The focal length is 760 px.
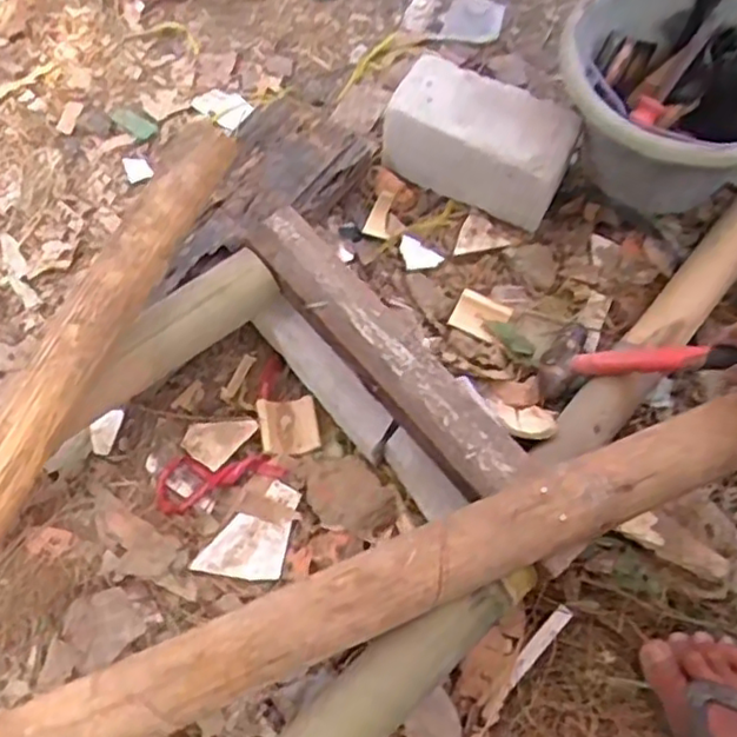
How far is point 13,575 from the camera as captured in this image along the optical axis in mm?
701

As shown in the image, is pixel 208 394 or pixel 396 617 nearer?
pixel 396 617

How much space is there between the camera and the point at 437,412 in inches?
25.61

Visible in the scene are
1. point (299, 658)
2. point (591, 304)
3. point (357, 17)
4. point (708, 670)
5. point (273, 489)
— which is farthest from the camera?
point (357, 17)

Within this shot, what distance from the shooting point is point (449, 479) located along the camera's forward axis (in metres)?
0.659

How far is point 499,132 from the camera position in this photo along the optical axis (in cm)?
80.7

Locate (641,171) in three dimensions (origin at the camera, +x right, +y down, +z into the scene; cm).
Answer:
(29.5, -21.3, 82.1)

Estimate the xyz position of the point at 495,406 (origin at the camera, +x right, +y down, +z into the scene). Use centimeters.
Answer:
(12.8, 3.9, 76.6)

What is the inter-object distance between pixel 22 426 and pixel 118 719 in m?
0.228

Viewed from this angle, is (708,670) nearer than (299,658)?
No

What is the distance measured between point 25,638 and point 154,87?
2.196 feet

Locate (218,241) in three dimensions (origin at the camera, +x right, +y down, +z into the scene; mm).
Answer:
(-158, -133, 798)

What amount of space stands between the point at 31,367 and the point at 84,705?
262mm

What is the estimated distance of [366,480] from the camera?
0.734 m

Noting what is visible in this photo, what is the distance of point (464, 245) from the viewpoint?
884 millimetres

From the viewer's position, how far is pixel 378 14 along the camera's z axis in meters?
1.035

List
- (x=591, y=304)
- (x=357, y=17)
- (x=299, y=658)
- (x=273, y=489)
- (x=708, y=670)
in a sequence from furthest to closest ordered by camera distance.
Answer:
1. (x=357, y=17)
2. (x=591, y=304)
3. (x=273, y=489)
4. (x=708, y=670)
5. (x=299, y=658)

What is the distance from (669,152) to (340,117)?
16.26 inches

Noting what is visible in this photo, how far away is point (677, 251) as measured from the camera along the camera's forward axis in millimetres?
858

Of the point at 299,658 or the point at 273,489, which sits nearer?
the point at 299,658

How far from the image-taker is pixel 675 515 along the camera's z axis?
72.4 cm

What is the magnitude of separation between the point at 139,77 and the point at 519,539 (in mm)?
767

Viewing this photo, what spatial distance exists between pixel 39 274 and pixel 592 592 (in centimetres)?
66.5
